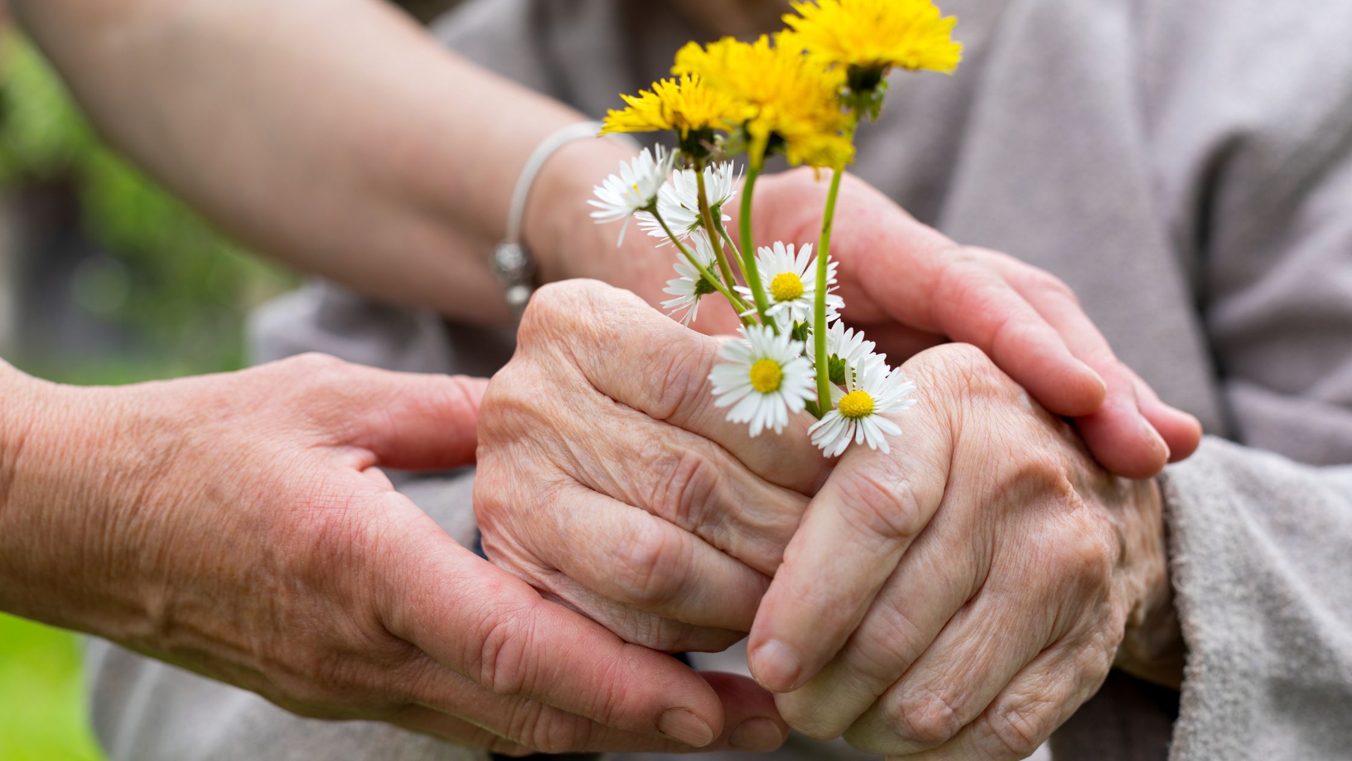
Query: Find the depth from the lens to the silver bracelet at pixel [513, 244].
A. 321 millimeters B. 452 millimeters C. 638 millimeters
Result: A.
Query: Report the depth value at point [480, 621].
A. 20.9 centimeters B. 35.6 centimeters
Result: A.
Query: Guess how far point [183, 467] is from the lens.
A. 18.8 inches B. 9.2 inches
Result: B.
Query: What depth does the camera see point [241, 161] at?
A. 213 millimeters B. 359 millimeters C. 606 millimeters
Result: B.
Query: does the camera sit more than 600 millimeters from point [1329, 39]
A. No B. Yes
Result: A.
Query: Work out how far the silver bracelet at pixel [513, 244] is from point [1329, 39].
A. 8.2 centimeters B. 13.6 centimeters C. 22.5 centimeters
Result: C.
